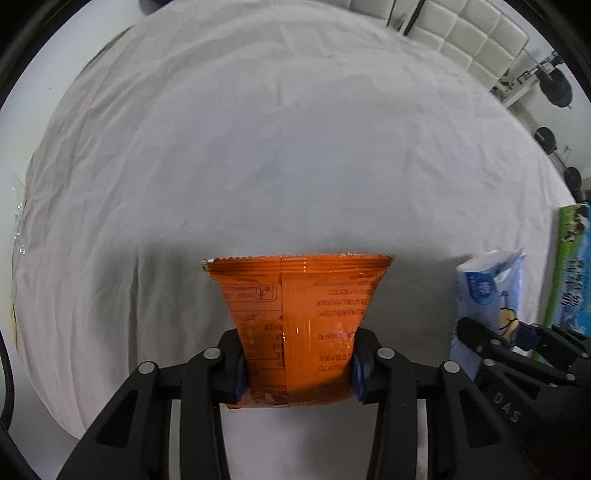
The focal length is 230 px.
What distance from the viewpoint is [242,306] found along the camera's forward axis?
83mm

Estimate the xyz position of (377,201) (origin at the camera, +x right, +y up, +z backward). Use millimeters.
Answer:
(60, 37, -160)

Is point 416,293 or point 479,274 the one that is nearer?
point 479,274

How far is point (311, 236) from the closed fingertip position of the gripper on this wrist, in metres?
0.053

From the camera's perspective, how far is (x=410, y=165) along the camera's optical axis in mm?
163

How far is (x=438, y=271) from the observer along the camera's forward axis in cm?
15.8

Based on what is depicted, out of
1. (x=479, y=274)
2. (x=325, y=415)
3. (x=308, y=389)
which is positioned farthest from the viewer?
(x=325, y=415)

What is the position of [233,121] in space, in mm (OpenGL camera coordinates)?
(-53, 107, -161)

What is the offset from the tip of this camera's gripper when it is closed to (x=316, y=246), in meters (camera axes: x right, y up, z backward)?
(0.013, 0.037, -0.027)

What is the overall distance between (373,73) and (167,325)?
301mm

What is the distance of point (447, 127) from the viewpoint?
167 mm

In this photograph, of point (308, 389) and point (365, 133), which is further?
point (365, 133)

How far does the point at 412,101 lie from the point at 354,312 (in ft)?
0.696

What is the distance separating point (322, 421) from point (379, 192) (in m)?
0.191

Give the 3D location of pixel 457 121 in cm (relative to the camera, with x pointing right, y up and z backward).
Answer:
(17.1, 13.8, -16.8)

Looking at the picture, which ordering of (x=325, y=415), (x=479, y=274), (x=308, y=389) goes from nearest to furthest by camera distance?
(x=308, y=389), (x=479, y=274), (x=325, y=415)

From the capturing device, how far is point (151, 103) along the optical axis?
0.516ft

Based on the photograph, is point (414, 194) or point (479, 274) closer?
point (479, 274)

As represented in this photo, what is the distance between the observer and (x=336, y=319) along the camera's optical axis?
0.084 m

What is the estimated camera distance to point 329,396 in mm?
82

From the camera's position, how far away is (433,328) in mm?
155

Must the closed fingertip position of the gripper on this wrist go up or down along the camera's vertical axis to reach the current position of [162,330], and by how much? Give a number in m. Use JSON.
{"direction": "down", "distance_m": 0.030}

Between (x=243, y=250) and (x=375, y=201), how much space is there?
0.340ft

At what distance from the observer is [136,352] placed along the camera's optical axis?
148 mm

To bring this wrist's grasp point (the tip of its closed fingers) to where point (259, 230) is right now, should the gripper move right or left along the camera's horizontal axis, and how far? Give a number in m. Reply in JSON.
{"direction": "left", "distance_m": 0.026}

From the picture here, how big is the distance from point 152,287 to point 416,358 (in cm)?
22.3

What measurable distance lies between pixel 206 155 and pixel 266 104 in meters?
0.067
